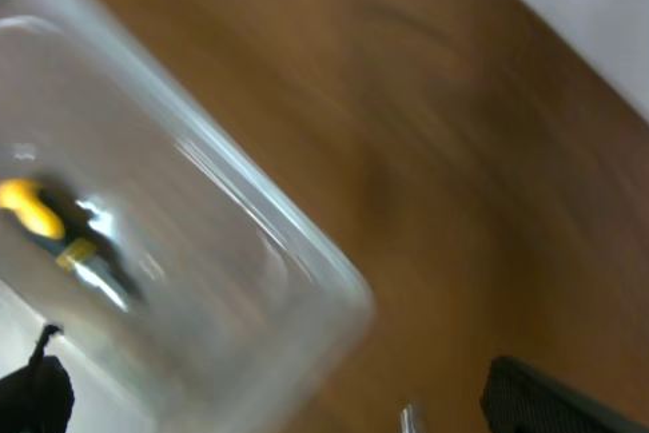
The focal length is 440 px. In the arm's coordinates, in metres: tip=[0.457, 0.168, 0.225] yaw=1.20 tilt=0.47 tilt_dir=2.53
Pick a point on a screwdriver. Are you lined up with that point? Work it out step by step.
Screwdriver: pixel (59, 234)
Spot straight below the gripper: (237, 287)
Offset right in the image ~ -0.125 m
Offset up in the image ~ 0.038 m
Image right, in the arm's axes = (cos(yaw), sin(yaw)) = (cos(1.20), sin(1.20)) = (0.362, 0.932)
Image up, in the arm's axes = (-sin(yaw), cos(yaw)) = (-0.932, 0.362)
Move = offset right * image right + offset up * image up = -0.125 * (0.362, 0.932) + 0.038 * (-0.932, 0.362) = (-0.081, -0.103) m
Goal = tip + move = (0.457, 0.168) + (-0.081, -0.103) = (0.376, 0.065) m
Length of the move = sqrt((-0.081)**2 + (-0.103)**2) = 0.131 m
Lined up (within 0.02 m)? 0.131 >= 0.02, so no
